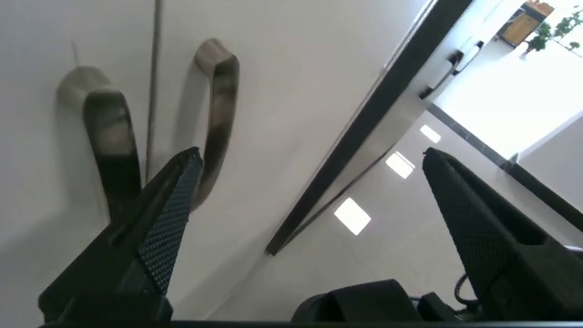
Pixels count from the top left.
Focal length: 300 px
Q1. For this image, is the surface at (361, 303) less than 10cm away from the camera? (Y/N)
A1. N

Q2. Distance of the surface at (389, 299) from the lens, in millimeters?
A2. It's about 264mm away.

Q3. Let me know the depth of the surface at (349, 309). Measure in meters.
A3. About 0.249m.

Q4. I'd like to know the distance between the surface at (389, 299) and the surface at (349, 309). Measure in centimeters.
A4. Close to 4.1cm.

